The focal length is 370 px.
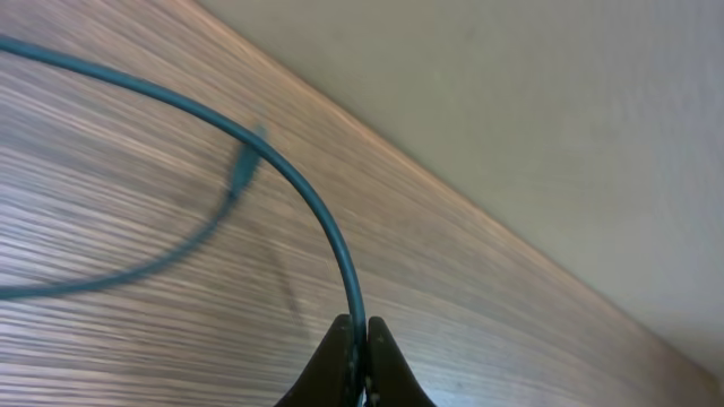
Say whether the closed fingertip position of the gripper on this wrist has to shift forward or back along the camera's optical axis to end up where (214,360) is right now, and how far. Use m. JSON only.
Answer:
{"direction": "forward", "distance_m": 0.069}

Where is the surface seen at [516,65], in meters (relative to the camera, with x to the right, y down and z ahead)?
(0.087, -0.079, 0.205)

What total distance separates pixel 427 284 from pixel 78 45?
0.242 meters

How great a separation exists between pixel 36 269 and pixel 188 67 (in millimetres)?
117

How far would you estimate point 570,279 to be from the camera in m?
0.437

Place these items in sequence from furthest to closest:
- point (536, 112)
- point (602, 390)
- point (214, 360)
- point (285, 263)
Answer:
point (602, 390), point (536, 112), point (285, 263), point (214, 360)

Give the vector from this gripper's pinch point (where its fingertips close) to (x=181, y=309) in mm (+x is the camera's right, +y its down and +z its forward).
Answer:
(-79, 12, 66)

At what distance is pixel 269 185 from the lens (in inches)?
8.13

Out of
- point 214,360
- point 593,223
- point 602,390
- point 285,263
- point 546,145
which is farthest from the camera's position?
point 602,390

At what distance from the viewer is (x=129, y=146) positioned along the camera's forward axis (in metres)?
0.165

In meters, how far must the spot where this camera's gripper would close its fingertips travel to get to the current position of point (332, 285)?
0.123

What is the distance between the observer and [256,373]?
0.573ft

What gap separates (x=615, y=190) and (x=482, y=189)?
0.342 ft

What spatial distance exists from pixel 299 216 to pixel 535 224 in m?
0.262

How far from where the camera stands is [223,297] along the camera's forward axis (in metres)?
0.174

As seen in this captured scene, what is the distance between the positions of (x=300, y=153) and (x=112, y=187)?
10.1cm

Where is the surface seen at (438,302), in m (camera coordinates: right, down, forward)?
(0.056, 0.073, 0.273)

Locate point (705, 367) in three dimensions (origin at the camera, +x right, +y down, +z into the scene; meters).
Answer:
(0.703, 0.336, 0.748)

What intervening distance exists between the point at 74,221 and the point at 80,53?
0.250 feet

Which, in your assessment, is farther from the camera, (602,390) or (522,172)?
(602,390)

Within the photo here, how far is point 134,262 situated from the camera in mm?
154

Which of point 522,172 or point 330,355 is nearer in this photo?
point 330,355

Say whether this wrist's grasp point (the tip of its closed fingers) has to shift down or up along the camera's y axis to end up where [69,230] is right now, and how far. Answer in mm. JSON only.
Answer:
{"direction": "up", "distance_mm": 24}

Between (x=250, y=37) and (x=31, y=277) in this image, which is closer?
(x=31, y=277)

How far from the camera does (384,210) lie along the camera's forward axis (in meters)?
0.261

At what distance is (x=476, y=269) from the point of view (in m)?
0.316

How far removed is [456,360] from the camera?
0.882 feet
